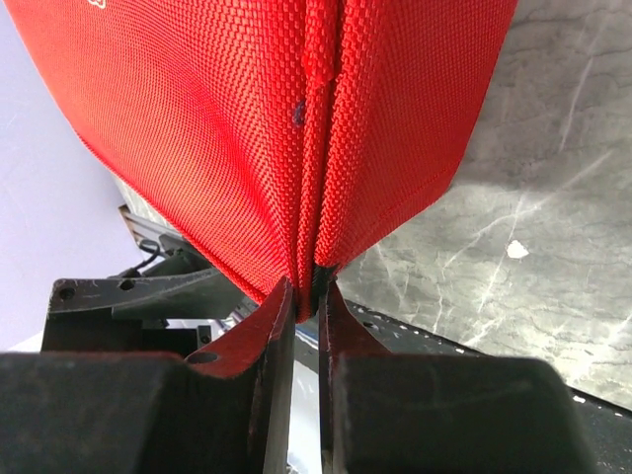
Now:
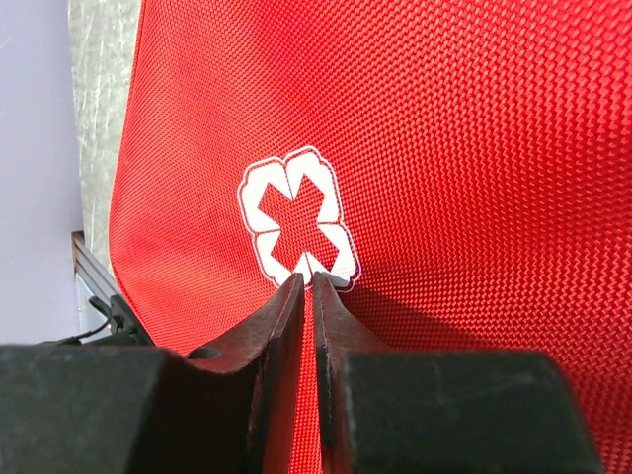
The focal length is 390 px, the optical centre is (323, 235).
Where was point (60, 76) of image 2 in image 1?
hidden
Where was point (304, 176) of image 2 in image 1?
out of view
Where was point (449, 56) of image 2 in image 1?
out of view
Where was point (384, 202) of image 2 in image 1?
out of view
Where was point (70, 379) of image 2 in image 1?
on the gripper
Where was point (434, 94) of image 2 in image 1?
out of view
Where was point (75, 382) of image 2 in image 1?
on the gripper
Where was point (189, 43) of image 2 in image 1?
out of view
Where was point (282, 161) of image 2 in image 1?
out of view
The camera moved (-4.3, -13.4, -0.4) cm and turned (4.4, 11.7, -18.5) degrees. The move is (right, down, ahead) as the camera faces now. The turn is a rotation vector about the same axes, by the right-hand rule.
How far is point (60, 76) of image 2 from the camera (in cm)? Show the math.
Same point in image 1: hidden, so can't triangulate
Depth by eye ≈ 48.9 cm
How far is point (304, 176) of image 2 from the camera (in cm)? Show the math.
Same point in image 1: out of view, so can't triangulate
Depth by eye ≈ 15.2 cm
